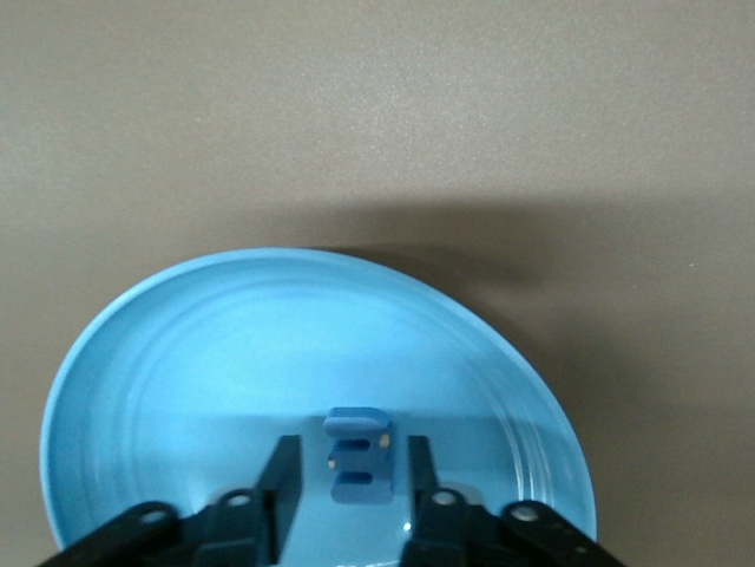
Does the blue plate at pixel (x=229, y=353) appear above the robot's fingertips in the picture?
Yes.
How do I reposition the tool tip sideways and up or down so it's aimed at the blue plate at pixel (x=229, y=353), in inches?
1.8 in left and 1.5 in up, then it's aligned.
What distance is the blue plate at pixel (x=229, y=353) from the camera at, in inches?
That's 6.6 in.
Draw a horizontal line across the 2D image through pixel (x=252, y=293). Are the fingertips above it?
No.
